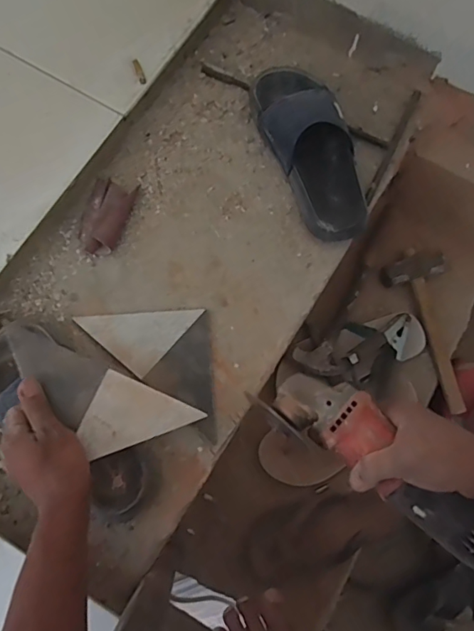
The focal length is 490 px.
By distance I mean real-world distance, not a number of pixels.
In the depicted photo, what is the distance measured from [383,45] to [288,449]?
24.33 inches

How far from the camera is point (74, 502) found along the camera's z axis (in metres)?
0.457

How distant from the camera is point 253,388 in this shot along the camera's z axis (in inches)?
24.23

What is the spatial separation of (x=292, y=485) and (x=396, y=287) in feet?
1.268

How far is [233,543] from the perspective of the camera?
761mm

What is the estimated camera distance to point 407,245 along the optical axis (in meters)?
0.940

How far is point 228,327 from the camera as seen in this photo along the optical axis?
63.5 centimetres

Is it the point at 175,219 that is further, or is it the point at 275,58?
the point at 275,58

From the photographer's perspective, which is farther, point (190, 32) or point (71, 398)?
point (190, 32)

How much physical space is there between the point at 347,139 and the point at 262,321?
27.3 centimetres

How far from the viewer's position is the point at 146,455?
0.576 m

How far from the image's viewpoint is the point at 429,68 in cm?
68.7

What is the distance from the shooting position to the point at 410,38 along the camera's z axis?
0.664 m

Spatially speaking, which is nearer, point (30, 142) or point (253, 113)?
point (30, 142)

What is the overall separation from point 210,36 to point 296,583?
83.0cm

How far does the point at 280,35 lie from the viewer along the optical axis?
29.87 inches

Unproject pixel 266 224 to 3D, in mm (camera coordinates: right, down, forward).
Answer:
(41, -128, 681)

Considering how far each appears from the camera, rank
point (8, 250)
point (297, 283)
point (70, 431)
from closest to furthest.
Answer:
1. point (70, 431)
2. point (8, 250)
3. point (297, 283)

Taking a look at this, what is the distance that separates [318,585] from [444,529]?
13.74 inches

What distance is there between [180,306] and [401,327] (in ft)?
1.287

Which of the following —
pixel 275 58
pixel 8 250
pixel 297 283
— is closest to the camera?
pixel 8 250

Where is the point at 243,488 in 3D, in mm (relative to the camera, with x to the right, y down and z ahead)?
(11, 278, 779)

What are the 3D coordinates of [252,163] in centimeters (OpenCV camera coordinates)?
(2.2, -21.9, 70.1)
